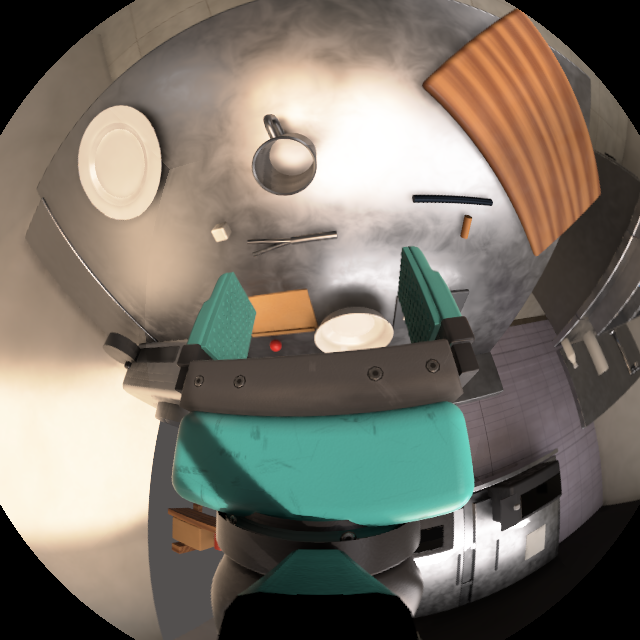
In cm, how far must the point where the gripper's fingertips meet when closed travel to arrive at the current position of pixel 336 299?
43.9

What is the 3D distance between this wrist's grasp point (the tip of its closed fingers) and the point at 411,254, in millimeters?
55

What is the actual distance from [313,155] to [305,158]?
94mm

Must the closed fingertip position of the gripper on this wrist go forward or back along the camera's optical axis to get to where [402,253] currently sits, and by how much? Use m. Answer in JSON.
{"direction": "back", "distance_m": 0.022}

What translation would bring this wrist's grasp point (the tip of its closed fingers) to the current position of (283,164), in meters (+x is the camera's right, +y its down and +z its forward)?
(-0.059, -0.231, 0.169)

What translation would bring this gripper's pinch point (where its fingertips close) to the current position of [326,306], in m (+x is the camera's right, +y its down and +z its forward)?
(0.018, -0.013, 0.457)

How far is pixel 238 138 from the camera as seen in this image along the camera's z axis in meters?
0.258

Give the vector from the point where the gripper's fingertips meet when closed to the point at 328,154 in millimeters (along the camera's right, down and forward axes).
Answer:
(14, -245, 161)

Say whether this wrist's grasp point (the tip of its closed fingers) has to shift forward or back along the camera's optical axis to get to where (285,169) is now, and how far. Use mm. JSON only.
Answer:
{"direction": "forward", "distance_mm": 177}

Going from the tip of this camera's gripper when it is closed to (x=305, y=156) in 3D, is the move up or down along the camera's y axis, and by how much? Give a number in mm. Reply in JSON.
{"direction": "up", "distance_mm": 239}

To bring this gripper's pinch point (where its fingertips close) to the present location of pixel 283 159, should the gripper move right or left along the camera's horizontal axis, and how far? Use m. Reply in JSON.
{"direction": "left", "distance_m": 0.059}

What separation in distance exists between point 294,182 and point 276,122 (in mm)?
101

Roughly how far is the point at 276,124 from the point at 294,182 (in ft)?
0.322

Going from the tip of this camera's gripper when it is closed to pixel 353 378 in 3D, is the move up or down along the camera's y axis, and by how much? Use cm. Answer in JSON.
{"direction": "down", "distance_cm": 3.9}

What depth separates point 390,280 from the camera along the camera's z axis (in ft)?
1.675

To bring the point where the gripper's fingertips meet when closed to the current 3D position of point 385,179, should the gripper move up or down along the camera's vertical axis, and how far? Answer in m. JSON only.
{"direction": "up", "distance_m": 0.221}

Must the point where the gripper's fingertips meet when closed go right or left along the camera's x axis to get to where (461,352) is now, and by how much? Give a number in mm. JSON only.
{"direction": "right", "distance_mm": 50}

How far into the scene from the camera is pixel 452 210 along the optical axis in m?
0.352

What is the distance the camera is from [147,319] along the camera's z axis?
24.91 inches

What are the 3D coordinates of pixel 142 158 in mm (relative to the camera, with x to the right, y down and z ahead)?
(-331, -301, 240)
